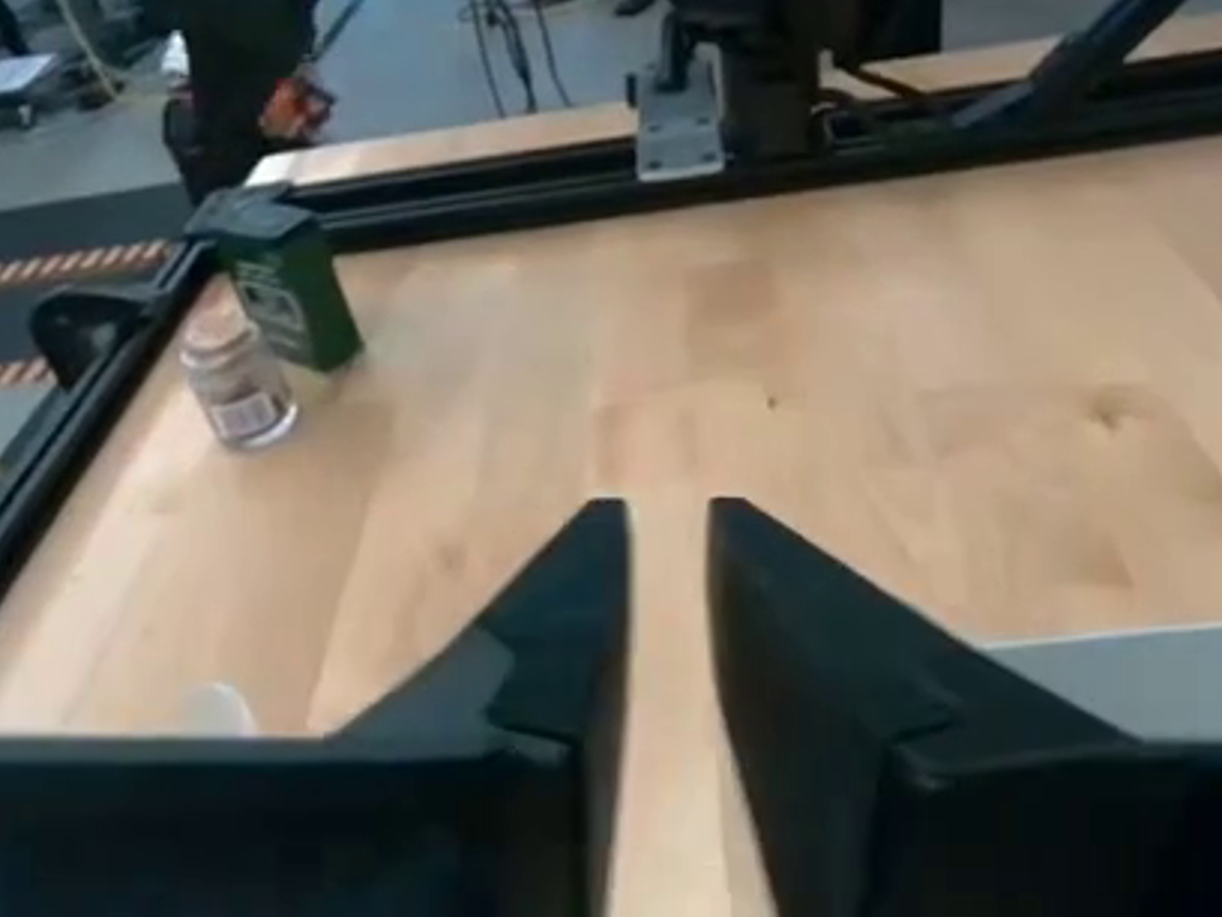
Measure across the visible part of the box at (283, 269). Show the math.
Actual size ≈ 10.5 cm
Endpoints: (228, 193), (349, 360)
Apparent size = √((349 − 228)² + (360 − 193)²) = 206 px
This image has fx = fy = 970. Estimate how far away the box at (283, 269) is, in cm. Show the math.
Depth = focal length × actual size ÷ apparent size = 970 × 10.5 ÷ 206 = 49.4 cm
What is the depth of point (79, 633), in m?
0.39
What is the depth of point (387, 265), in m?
0.58
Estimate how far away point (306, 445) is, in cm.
45.9
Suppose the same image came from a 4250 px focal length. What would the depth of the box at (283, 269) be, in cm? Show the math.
Depth = focal length × actual size ÷ apparent size = 4250 × 10.5 ÷ 206 = 216.6 cm
